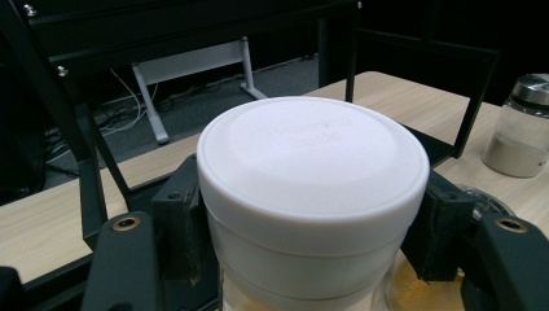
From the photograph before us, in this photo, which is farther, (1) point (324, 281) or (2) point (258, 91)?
(2) point (258, 91)

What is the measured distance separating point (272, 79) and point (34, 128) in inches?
63.39

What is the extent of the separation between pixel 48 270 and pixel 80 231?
50 mm

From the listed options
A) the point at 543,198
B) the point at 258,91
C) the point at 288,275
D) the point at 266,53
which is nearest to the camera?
the point at 288,275

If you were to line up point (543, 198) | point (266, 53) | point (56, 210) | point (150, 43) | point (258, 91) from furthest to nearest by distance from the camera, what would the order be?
1. point (266, 53)
2. point (258, 91)
3. point (56, 210)
4. point (543, 198)
5. point (150, 43)

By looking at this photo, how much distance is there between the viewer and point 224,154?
0.070m

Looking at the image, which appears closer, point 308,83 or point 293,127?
point 293,127

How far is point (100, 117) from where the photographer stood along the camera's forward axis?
6.354 feet

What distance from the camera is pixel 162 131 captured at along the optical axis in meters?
1.664

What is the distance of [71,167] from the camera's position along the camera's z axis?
1535 mm

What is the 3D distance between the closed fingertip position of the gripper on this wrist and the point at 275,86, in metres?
2.122

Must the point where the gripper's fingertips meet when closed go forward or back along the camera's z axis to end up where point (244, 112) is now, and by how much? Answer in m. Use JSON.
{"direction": "back", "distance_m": 0.023}

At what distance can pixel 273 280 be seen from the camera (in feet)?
0.212

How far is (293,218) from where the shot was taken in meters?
0.054

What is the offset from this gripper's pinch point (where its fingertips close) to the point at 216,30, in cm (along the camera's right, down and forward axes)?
(-7.4, -14.8, 20.3)

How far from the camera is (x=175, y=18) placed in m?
0.288

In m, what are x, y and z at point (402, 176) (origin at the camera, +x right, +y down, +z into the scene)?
(0.029, 0.005, 0.064)

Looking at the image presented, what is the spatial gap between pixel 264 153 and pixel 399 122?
17.63 inches

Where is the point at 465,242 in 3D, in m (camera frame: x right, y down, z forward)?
(0.047, 0.022, 0.068)

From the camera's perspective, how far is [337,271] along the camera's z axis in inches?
2.40

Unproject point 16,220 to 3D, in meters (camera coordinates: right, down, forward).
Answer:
(-0.322, 0.082, 0.348)

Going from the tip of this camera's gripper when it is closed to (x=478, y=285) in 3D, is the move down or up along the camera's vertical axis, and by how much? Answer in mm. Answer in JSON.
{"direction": "down", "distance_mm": 24}

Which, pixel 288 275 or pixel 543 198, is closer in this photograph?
pixel 288 275

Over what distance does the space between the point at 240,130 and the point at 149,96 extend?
187.7 cm

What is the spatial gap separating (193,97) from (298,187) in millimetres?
2186

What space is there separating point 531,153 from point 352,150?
14.26 inches

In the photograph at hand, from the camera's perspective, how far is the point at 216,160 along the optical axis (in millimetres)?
68
